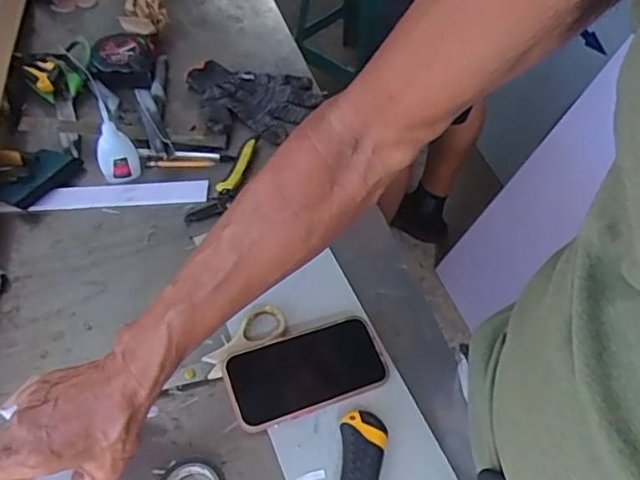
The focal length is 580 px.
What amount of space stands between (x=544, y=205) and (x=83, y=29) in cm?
104.1

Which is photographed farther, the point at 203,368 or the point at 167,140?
the point at 167,140

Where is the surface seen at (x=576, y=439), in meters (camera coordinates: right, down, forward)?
(0.135, 0.104, 0.301)

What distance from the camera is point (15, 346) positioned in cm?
56.8

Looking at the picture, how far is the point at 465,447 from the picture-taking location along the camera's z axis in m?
0.550

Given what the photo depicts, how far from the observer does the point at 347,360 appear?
21.99 inches

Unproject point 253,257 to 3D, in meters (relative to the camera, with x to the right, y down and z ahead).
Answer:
(-0.047, 0.012, 0.411)

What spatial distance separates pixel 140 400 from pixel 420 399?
28.7 centimetres

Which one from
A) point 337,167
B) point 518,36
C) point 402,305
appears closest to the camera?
point 518,36

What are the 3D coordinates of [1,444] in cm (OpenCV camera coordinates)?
(-24.0, 15.4, 43.3)

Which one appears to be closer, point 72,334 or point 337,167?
point 337,167

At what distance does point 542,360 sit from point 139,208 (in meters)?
0.493

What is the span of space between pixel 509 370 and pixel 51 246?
0.512m

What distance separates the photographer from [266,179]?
404 mm

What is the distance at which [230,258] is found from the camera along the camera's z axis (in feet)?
1.349

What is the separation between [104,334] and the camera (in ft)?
1.908

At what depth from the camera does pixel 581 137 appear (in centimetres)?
127.2

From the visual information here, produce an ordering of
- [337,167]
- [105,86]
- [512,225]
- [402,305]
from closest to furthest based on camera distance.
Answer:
[337,167], [402,305], [105,86], [512,225]

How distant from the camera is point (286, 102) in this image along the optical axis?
0.812m

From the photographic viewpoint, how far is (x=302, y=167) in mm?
398

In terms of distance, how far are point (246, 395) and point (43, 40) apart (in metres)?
0.673

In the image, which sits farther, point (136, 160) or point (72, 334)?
point (136, 160)

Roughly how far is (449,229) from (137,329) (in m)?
1.316
